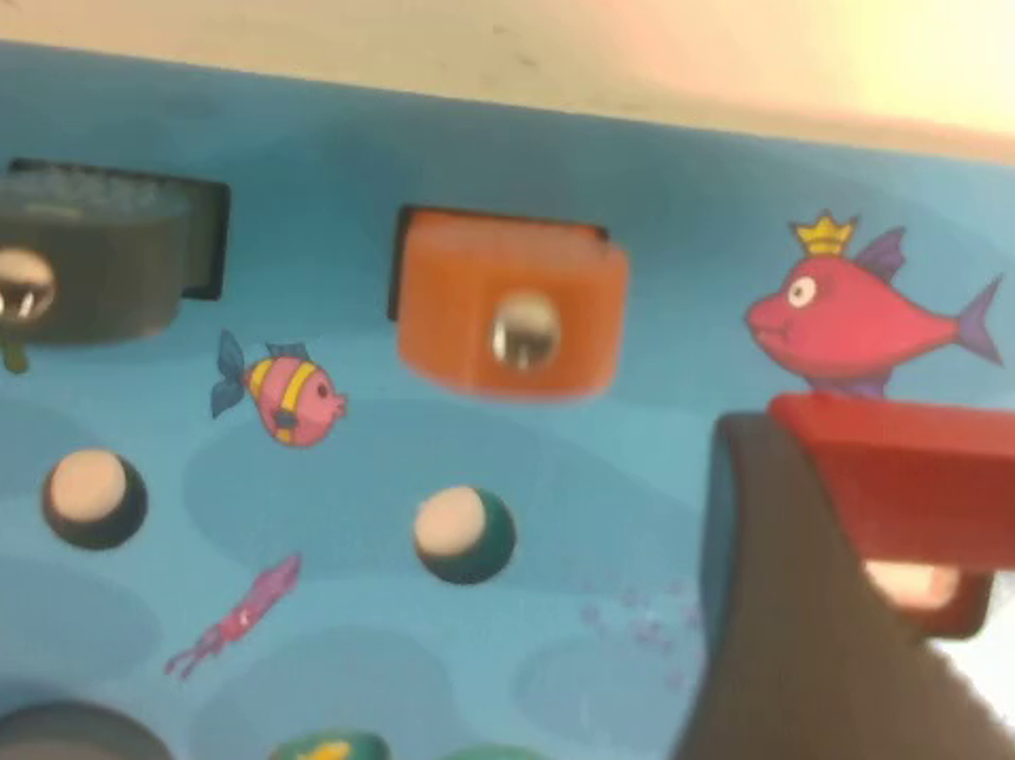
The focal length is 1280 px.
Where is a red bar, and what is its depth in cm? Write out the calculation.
Position in the image: (933, 485)
Edges: (946, 563), (961, 409)
Apparent span = √((961 - 946)² + (563 - 409)²) = 155 px
Physical span ≈ 1.6 cm
Depth = focal length × physical span / apparent span = 1280 × 1.6 / 155 = 13.2 cm
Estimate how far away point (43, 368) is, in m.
0.16
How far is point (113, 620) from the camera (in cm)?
16.7
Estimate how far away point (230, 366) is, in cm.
16.3
